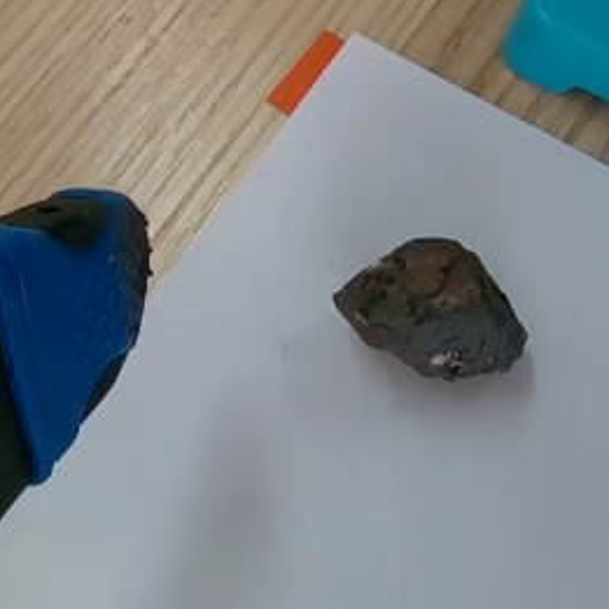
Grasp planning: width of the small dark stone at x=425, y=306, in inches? 0.7 inches
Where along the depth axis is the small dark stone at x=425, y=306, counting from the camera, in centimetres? 13.1 centimetres
